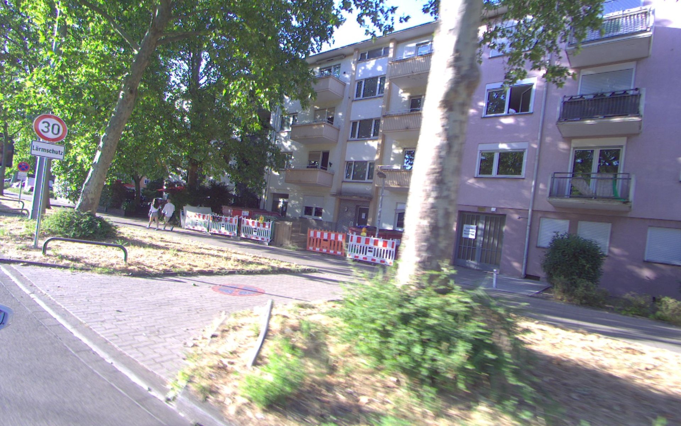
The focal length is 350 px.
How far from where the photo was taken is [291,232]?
16.9 metres

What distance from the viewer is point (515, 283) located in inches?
526

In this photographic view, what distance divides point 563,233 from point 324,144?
47.2 ft

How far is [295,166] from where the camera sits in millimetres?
24525

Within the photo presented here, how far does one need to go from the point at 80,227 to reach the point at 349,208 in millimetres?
13617

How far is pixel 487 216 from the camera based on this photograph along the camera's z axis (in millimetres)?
16396

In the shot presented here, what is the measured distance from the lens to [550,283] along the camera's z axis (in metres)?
12.2

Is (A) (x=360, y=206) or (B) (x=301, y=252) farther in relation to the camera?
(A) (x=360, y=206)

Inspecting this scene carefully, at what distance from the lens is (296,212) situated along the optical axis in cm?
2420

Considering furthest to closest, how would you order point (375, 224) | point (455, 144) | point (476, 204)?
1. point (375, 224)
2. point (476, 204)
3. point (455, 144)

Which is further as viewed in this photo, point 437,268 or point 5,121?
point 5,121

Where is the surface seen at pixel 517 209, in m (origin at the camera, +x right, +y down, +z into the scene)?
(7.68, -0.53, 15.32)

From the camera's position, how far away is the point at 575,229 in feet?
45.6

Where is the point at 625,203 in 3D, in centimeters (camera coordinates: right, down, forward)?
(954, -61, 1178)

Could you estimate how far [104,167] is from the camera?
10689mm

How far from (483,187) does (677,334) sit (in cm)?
937

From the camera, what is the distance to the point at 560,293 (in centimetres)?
1056

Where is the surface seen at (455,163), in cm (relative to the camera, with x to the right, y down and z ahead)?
(118, -59, 363)

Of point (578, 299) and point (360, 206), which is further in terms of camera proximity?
point (360, 206)

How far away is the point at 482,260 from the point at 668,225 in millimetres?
6572

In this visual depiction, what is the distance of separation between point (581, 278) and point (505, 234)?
431 centimetres

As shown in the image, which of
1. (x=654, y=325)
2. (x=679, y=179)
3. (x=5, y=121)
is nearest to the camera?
(x=654, y=325)

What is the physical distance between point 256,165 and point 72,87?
10.4 m
